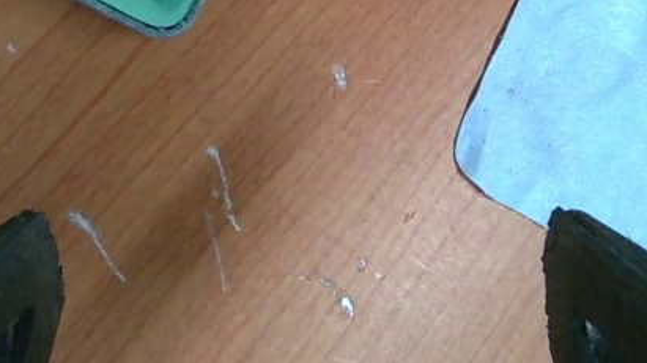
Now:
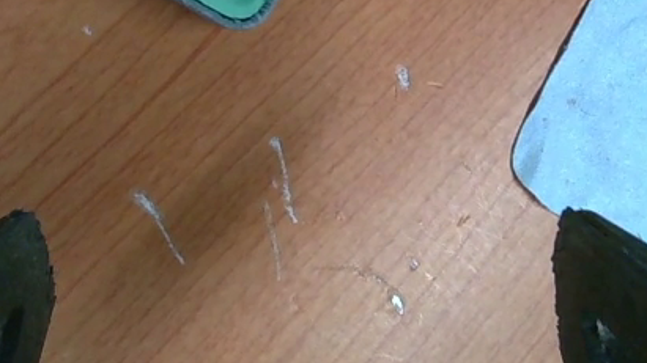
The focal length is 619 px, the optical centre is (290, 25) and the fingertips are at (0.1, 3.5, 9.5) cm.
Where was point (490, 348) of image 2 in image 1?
[443, 343]
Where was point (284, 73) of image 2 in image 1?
[218, 79]
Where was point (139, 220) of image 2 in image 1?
[75, 240]
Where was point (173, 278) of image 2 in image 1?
[115, 297]
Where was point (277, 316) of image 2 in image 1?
[225, 327]
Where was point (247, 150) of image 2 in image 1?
[185, 160]
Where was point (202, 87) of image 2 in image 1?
[134, 99]
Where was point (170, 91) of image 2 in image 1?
[102, 105]
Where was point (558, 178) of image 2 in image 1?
[502, 168]
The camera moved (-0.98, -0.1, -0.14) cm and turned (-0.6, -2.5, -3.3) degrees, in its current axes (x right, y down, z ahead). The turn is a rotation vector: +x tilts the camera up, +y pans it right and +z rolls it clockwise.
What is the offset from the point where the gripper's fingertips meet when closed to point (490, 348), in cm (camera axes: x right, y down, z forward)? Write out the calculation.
In image 1: (443, 343)
Lens distortion: small
Corrected for the turn = (443, 343) rotated by (0.6, 2.5, 3.3) degrees = (452, 347)
Parallax in x = 452 - 490 = -38 px
Pixels from centre = 452 - 290 = 162 px
Depth = (focal length * move right - pixels from centre * move ahead) / parallax = (619 * (-0.98) - 162 * (-0.14)) / (-38) = (-606.62 - (-22.68)) / (-38) = -583.94 / (-38) = 15.4 cm
Right of the camera = (x - centre x) * depth / focal length = (490 - 290) * 15.4 / 619 = 5.0 cm
Down from the camera = (y - centre y) * depth / focal length = (348 - 25) * 15.4 / 619 = 8.0 cm
Offset = (right, down, depth) - fingertips = (5.0, 8.0, 15.4) - (0.1, 3.5, 9.5) = (4.9, 4.5, 5.9) cm
Between the fingers? no
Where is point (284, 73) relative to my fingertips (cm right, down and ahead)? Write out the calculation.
In image 1: (218, 79)
Lens distortion: small
Corrected for the turn = (218, 79) rotated by (0.6, 2.5, 3.3) degrees = (243, 69)
Parallax in x = 243 - 284 = -41 px
Pixels from centre = 243 - 290 = -47 px
Depth = (focal length * move right - pixels from centre * move ahead) / parallax = (619 * (-0.98) - (-47) * (-0.14)) / (-41) = (-606.62 - 6.58) / (-41) = -613.2 / (-41) = 15.0 cm
Right of the camera = (x - centre x) * depth / focal length = (284 - 290) * 15.0 / 619 = -0.1 cm
Down from the camera = (y - centre y) * depth / focal length = (73 - 25) * 15.0 / 619 = 1.2 cm
Offset = (right, down, depth) - fingertips = (-0.1, 1.2, 15.0) - (0.1, 3.5, 9.5) = (-0.2, -2.3, 5.5) cm
Between the fingers? no
